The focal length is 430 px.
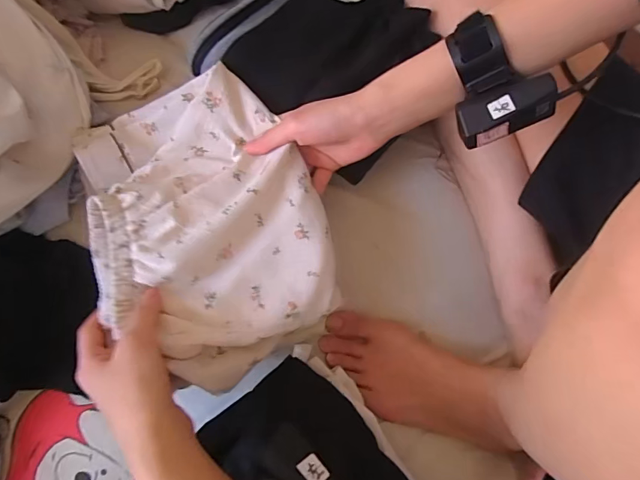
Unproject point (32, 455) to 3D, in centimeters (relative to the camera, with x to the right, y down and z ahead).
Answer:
(-25.1, 18.8, 37.7)

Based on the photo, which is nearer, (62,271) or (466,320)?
(62,271)

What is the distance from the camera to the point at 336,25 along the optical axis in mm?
437

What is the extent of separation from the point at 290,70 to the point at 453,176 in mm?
219

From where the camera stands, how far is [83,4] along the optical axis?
0.511 m

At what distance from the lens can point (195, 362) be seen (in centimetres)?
32.1

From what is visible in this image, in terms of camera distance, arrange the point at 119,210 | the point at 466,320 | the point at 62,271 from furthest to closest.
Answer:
the point at 466,320
the point at 62,271
the point at 119,210

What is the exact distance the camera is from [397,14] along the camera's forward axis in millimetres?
442

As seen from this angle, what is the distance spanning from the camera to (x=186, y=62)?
1.712 feet

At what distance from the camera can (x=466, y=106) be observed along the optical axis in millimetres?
326

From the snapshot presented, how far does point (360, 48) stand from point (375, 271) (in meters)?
0.226

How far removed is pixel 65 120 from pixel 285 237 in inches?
10.01

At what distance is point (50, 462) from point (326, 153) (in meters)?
0.366

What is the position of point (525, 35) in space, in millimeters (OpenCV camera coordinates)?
(151, -150, 318)

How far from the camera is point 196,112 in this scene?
0.389 meters

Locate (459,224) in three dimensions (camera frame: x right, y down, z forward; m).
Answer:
(0.157, -0.018, 0.485)

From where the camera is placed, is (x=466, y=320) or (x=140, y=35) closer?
(x=466, y=320)

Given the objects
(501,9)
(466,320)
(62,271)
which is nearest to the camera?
(501,9)

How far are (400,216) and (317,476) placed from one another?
292 millimetres

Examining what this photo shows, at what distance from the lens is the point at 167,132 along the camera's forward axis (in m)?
0.418

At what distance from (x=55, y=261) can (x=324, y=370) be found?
27.4cm

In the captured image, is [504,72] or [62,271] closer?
[504,72]

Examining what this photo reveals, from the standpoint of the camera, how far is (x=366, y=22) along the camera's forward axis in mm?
438
